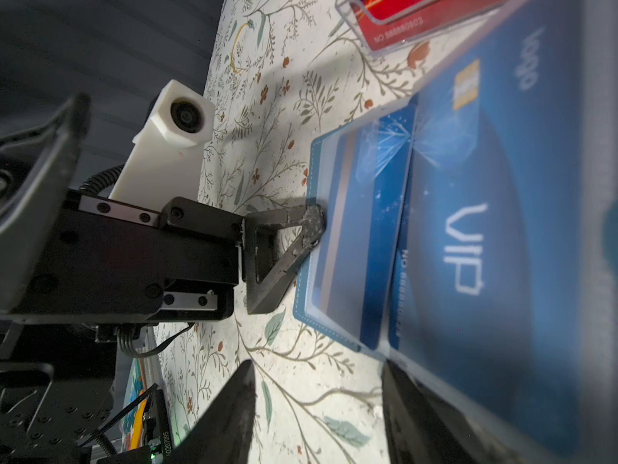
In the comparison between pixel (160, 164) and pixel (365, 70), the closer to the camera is pixel (365, 70).
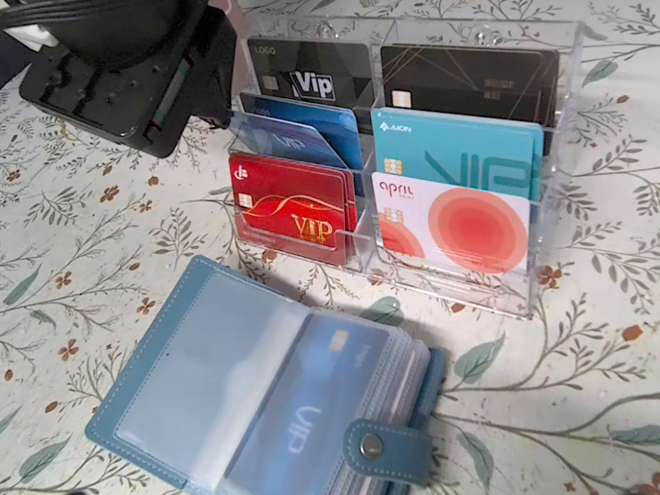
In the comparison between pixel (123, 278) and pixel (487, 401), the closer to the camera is pixel (487, 401).
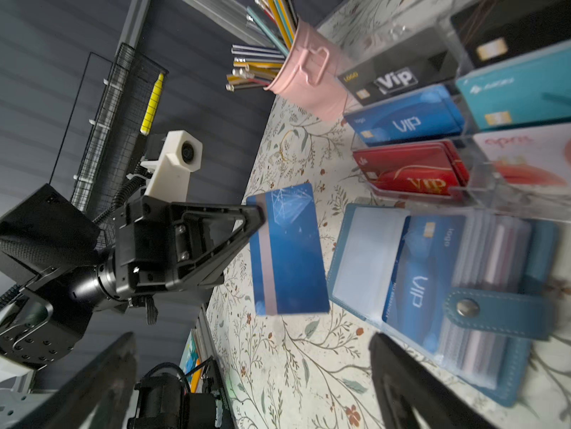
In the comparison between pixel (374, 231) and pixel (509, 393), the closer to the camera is pixel (509, 393).
